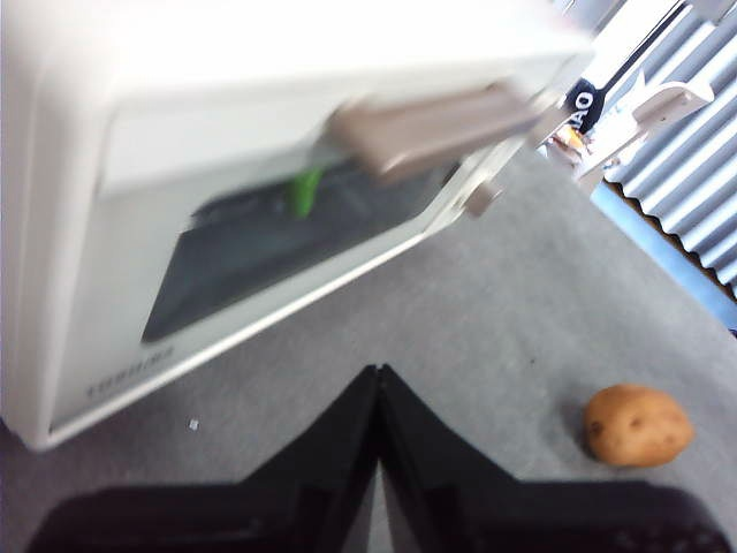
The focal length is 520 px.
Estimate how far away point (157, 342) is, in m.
0.22
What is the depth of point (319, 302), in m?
0.37
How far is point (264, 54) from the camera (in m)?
0.13
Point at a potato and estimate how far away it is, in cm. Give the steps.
Position in the image: (637, 425)
Endpoints: (583, 425), (692, 425)
Size in the image = 692 - 583 = 109 px
Real size ≈ 8.7 cm
Distance from the camera = focal length × real size / size in the image = 520 × 8.7 / 109 = 41.5 cm
